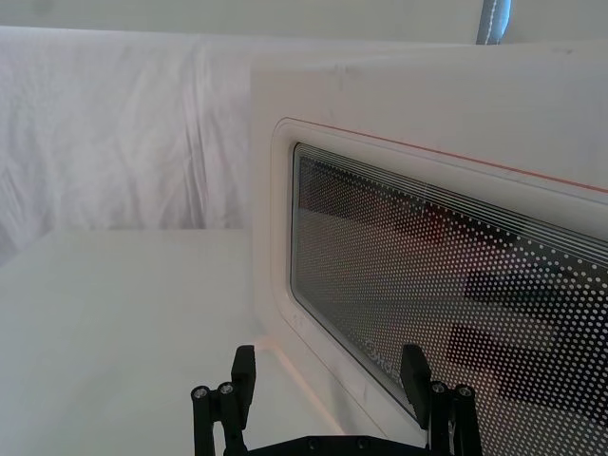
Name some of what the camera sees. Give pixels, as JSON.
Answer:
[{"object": "dotted door window", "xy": [427, 286]}]

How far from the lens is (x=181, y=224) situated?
691 millimetres

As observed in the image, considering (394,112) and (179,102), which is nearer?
(394,112)

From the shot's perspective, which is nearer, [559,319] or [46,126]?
[559,319]

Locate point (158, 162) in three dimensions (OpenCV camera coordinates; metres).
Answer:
(-0.255, -0.114, 0.646)

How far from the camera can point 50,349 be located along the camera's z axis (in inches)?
13.93

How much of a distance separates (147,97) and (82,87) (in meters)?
0.100

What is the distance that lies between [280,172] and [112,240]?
41.1cm

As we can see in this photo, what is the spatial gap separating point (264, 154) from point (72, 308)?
295 millimetres

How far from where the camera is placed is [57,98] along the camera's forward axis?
23.33 inches

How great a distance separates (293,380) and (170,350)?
123mm

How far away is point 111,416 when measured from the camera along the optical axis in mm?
287

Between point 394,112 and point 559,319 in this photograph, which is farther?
point 394,112

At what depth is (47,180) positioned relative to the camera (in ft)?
2.083

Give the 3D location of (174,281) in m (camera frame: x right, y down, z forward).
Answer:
(-0.165, 0.066, 0.469)

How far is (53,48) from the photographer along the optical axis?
571mm

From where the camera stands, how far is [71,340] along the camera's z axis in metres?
0.364

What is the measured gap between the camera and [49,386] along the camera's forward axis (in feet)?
1.026
